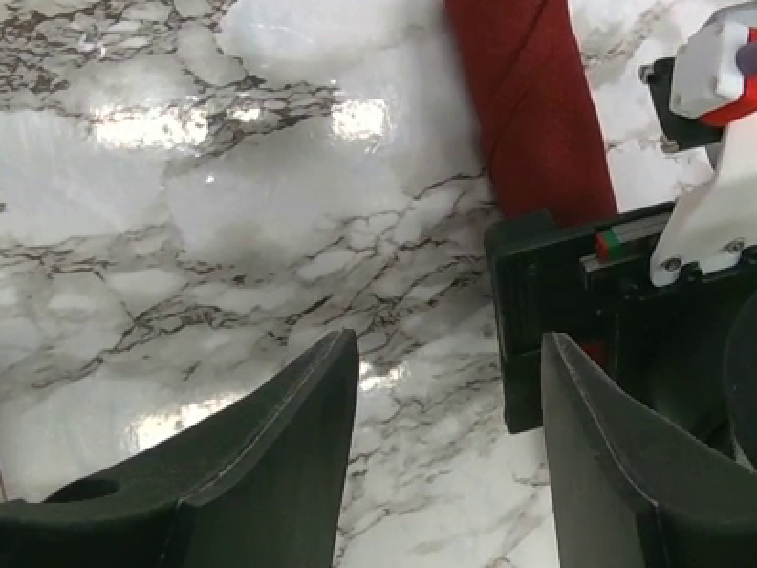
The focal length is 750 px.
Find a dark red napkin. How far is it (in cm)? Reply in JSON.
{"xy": [543, 148], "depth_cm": 30.1}
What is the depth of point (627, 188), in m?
0.394
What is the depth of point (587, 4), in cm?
36.4
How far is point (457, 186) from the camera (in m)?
0.327
